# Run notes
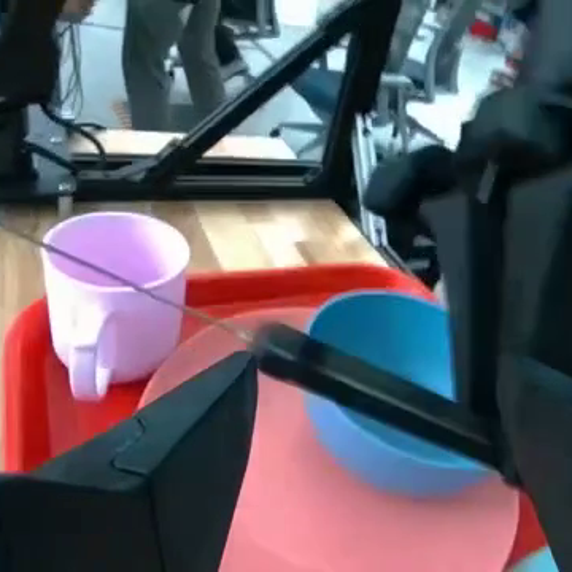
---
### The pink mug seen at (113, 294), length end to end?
Approximately 11.3 cm.

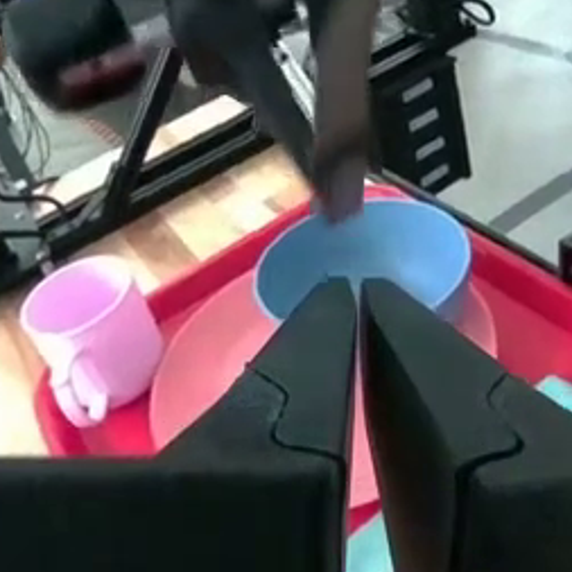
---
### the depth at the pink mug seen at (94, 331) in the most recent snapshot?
Approximately 51.1 cm.

